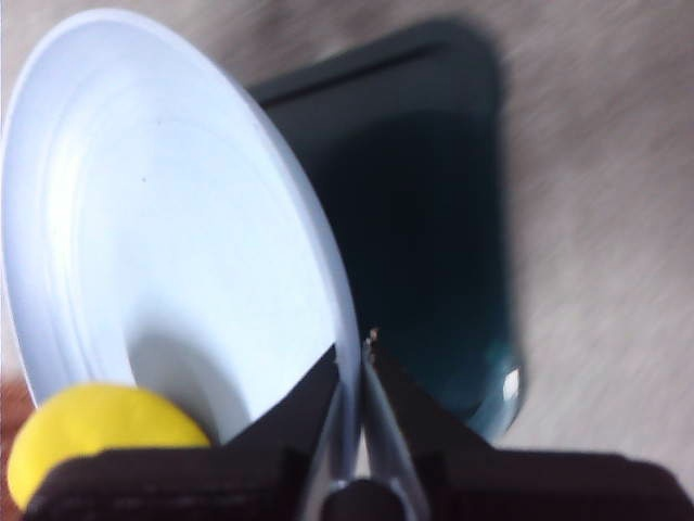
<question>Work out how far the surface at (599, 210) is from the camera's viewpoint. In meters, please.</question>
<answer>About 0.17 meters from the camera.</answer>
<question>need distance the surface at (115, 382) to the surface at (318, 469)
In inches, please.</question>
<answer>Best guess: 7 inches.</answer>
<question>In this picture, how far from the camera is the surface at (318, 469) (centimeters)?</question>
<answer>It's roughly 8 centimeters from the lens.</answer>
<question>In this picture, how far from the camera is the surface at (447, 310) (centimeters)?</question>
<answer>I'd say 19 centimeters.</answer>
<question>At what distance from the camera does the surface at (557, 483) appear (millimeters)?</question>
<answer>Roughly 54 millimeters.</answer>
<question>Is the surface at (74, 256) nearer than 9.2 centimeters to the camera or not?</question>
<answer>nope</answer>
